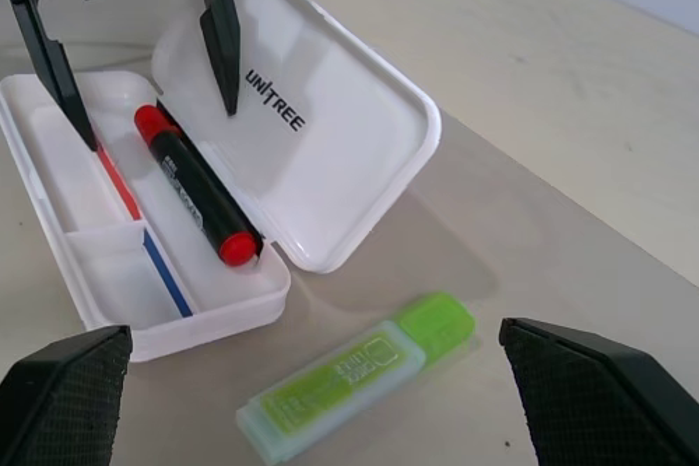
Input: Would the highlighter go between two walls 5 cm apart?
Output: yes
